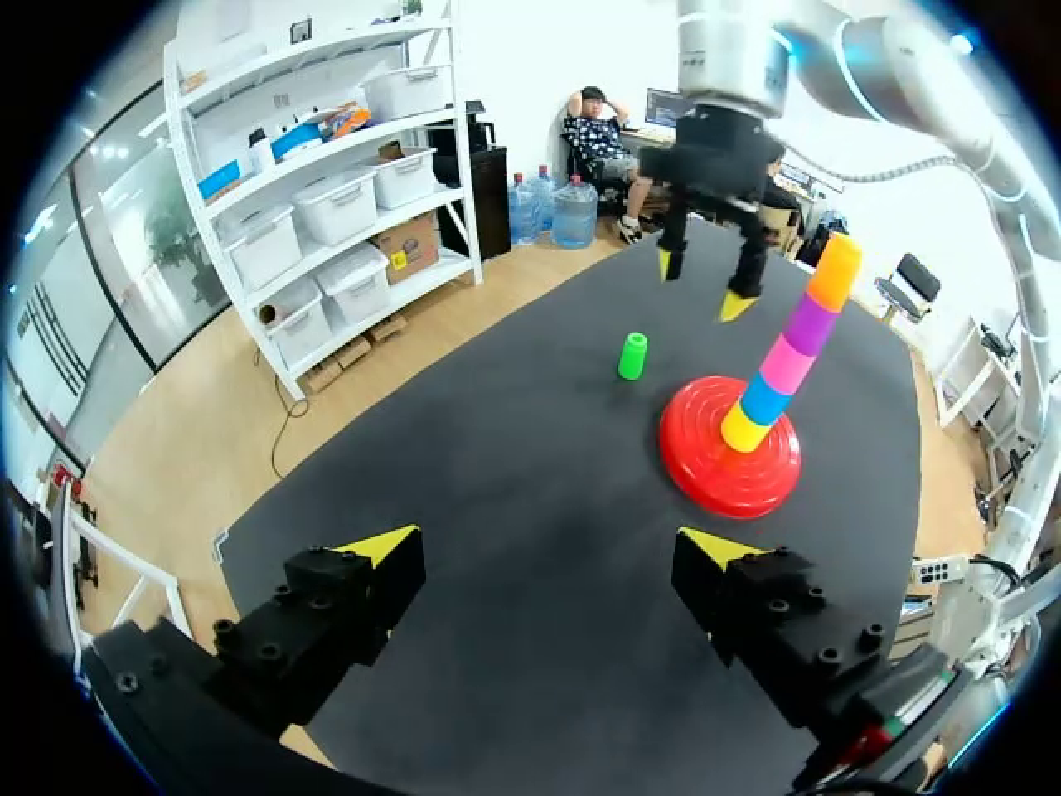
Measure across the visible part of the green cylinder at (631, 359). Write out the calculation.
Real size: about 5.5 cm
Edge pixels: (627, 378), (639, 333)
Size in the image = sqrt((639 - 627)^2 + (378 - 333)^2) = 47 px
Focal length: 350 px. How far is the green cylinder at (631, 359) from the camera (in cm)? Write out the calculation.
Distance = focal length * real size / size in the image = 350 * 5.5 / 47 = 41.0 cm
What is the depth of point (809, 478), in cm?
32.1
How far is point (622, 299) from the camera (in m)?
0.52
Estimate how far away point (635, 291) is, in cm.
53.2
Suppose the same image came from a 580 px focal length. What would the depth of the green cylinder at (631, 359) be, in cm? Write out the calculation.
Distance = focal length * real size / size in the image = 580 * 5.5 / 47 = 67.9 cm
